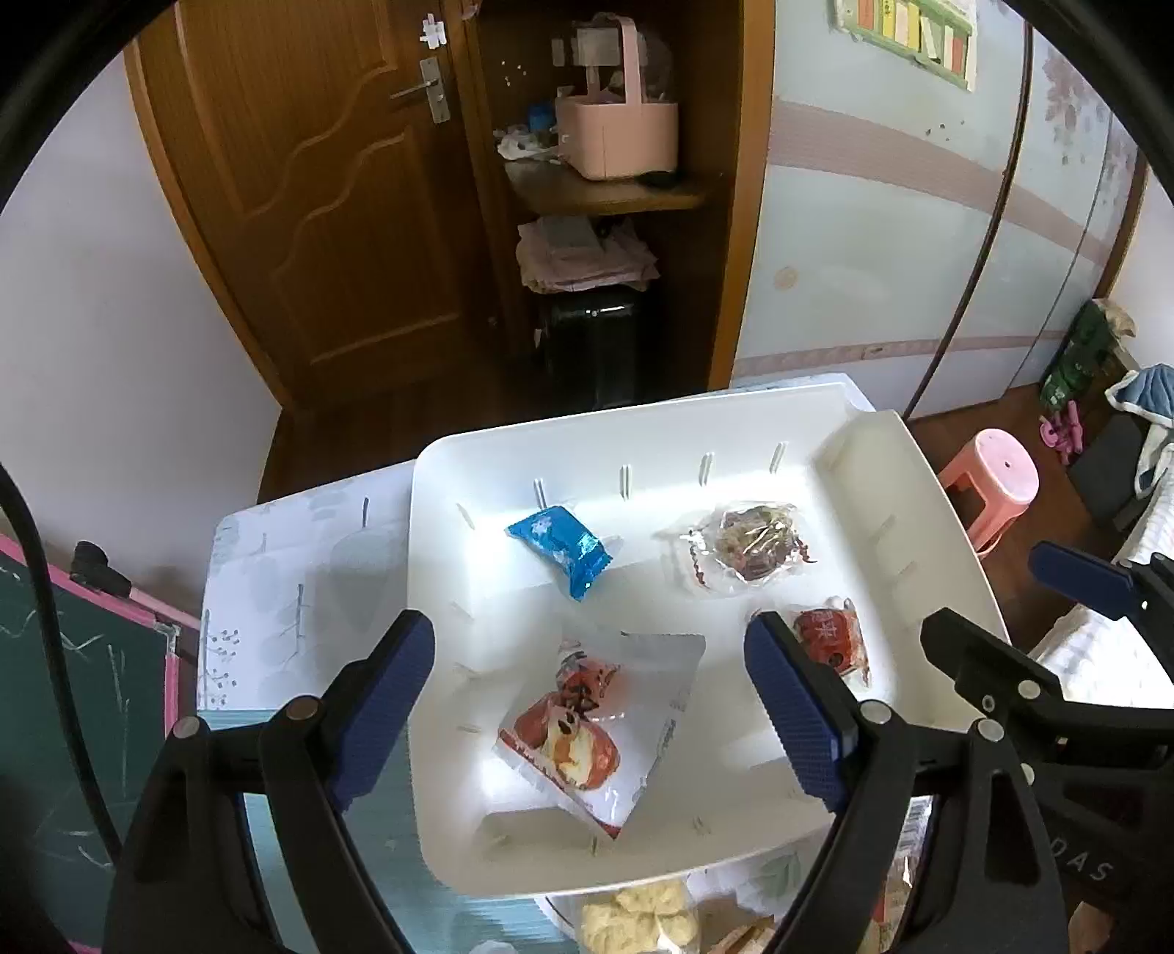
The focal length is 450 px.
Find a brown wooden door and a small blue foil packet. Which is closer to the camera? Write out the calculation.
Brown wooden door: at (316, 184), depth ≈ 80.9 cm
Small blue foil packet: at (562, 549), depth ≈ 27.9 cm
Depths: 27.9 < 80.9
Answer: small blue foil packet
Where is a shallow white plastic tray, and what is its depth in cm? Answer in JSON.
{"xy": [866, 456], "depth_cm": 28.5}
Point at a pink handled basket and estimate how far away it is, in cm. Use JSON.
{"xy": [617, 136], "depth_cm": 56.5}
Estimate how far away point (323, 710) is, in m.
0.069
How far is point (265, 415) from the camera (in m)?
1.220
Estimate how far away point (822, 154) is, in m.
0.486
